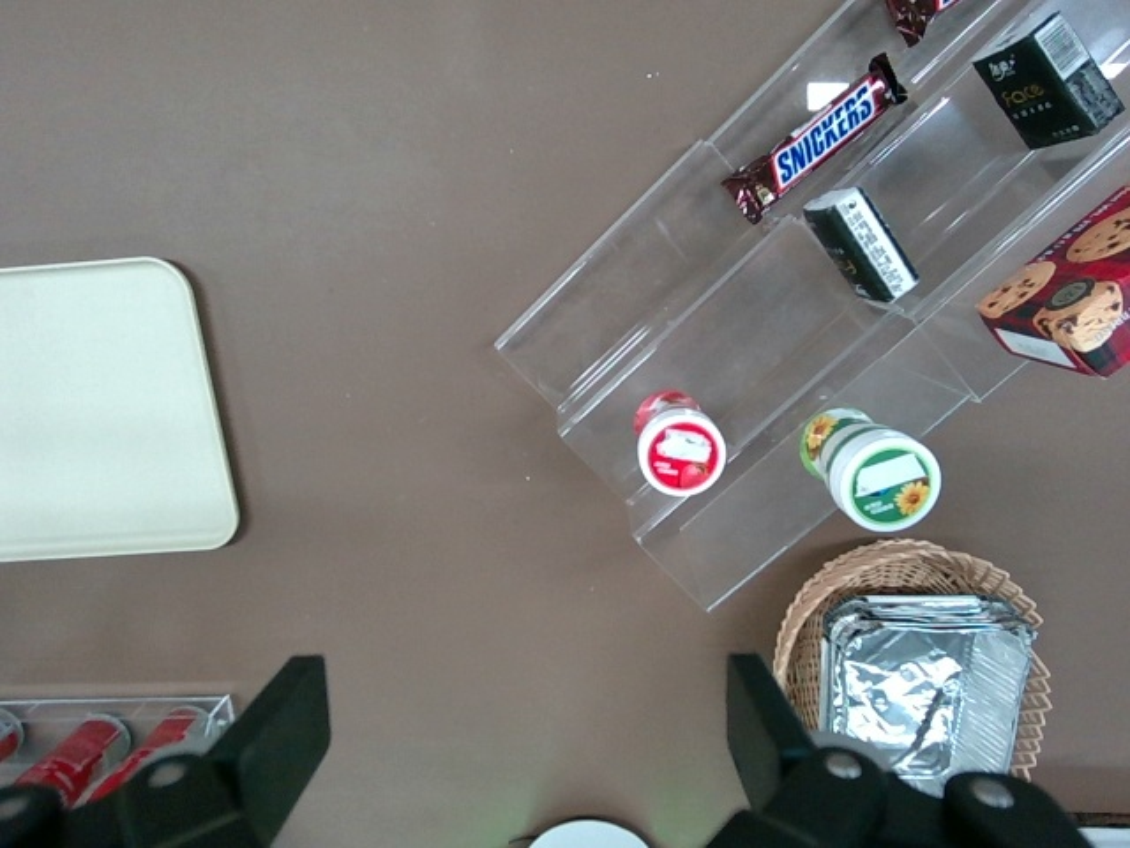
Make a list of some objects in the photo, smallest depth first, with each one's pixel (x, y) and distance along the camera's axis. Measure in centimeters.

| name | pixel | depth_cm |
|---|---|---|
| white red container | [680, 451] | 38.7 |
| small black box | [851, 230] | 41.6 |
| chocolate bar | [763, 181] | 48.6 |
| clear plastic bin | [758, 325] | 58.1 |
| round wicker basket | [899, 566] | 62.1 |

